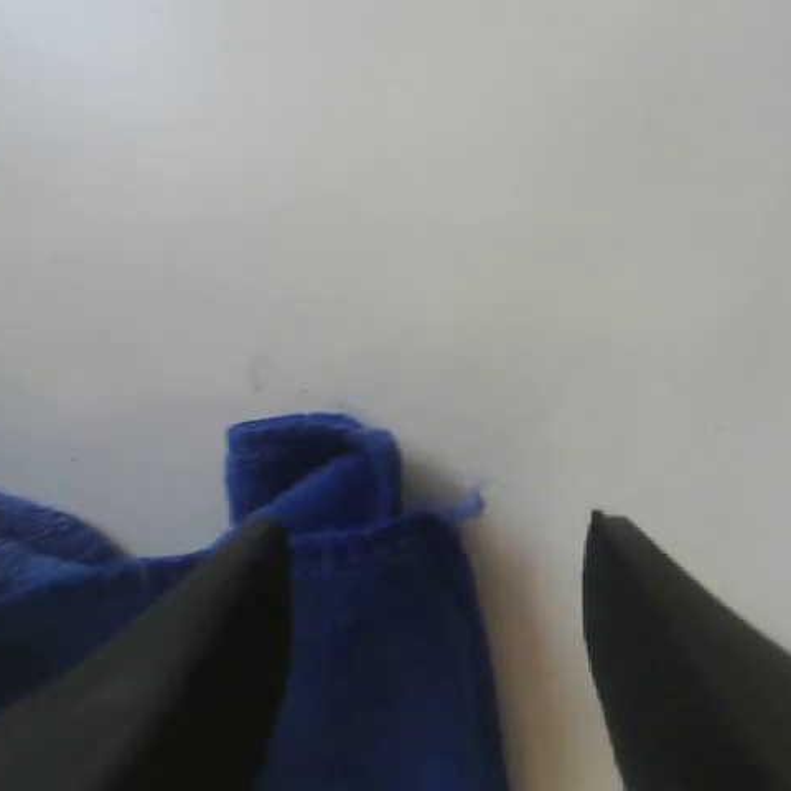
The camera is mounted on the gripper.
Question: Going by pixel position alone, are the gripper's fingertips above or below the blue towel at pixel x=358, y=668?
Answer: Above.

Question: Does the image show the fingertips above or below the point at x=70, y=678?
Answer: Above.

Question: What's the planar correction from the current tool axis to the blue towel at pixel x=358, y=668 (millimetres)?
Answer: 14 millimeters to the left, 36 millimeters down.

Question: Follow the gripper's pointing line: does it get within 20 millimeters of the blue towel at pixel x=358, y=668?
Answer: No.

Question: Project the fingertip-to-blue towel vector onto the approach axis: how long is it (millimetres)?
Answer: 22 millimeters.

